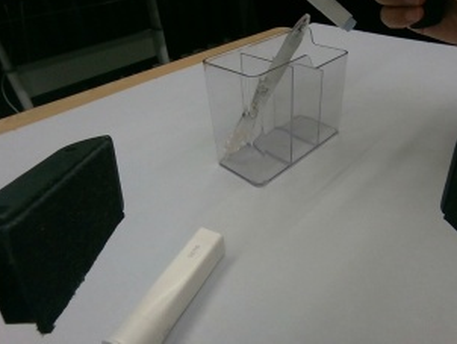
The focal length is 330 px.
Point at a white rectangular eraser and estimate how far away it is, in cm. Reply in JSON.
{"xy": [144, 329], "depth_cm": 17.0}
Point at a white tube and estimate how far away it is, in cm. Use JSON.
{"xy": [323, 5], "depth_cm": 25.0}
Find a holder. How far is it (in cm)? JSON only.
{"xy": [300, 112], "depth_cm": 28.5}
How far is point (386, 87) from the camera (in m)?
0.446
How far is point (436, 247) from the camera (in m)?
0.227
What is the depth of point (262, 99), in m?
0.242
